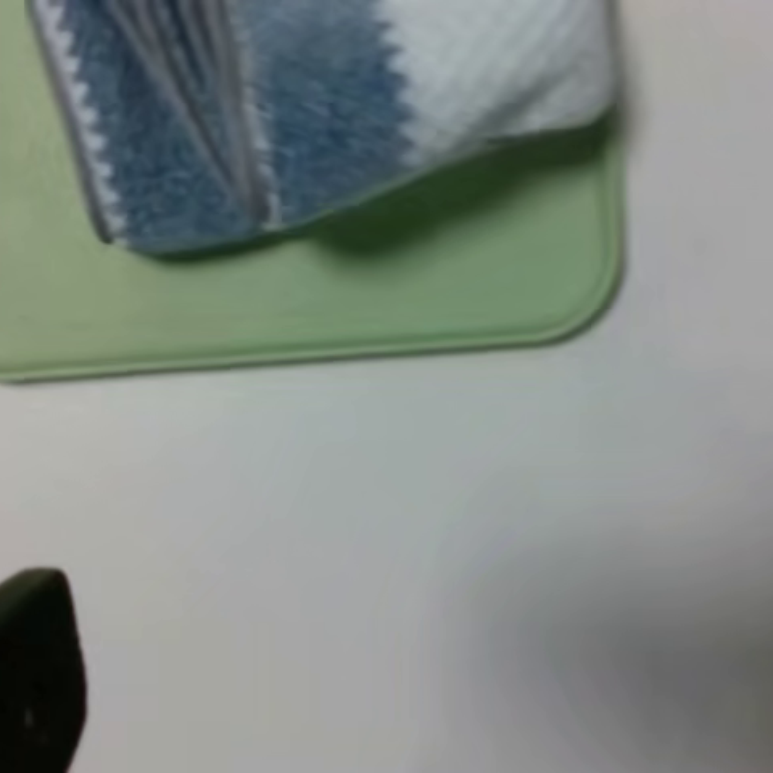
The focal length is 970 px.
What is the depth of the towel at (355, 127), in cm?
33.3
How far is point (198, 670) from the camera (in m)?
0.378
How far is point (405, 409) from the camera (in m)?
0.376
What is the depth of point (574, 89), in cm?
32.4
